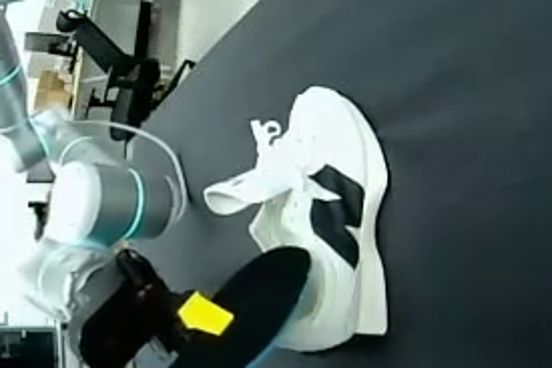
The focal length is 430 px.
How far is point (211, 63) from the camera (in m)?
0.794
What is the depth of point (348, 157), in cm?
41.8
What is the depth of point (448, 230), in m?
0.358
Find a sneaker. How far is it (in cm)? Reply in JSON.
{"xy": [318, 179], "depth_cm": 41.5}
